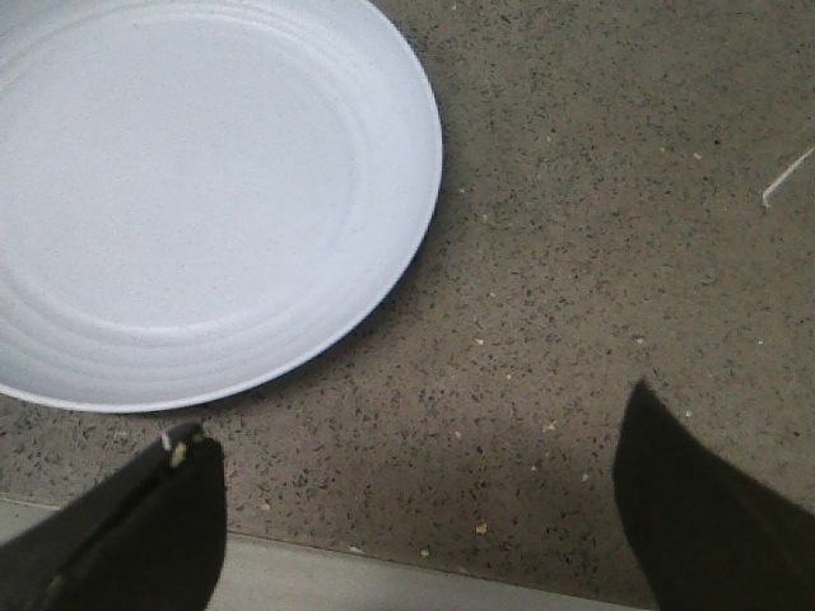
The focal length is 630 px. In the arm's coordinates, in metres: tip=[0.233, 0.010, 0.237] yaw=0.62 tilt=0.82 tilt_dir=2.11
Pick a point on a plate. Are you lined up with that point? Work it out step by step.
Plate: pixel (222, 164)
Going straight down, the gripper lands at: (393, 530)
Offset right in the image ≈ -0.076 m
Offset up in the image ≈ 0.153 m
Image right, in the arm's axes = (cos(yaw), sin(yaw)) = (cos(0.62), sin(0.62)) = (0.814, 0.581)
Image up, in the arm's axes = (-sin(yaw), cos(yaw)) = (-0.581, 0.814)
Move = offset right × image right + offset up × image up = -0.076 × (0.814, 0.581) + 0.153 × (-0.581, 0.814) = (-0.151, 0.080) m
Target = tip + move = (0.233, 0.010) + (-0.151, 0.080) = (0.082, 0.090) m
Distance to move = √((-0.151)² + 0.080²) = 0.171 m
Lined up (within 0.02 m)? 0.171 ≥ 0.02, so no
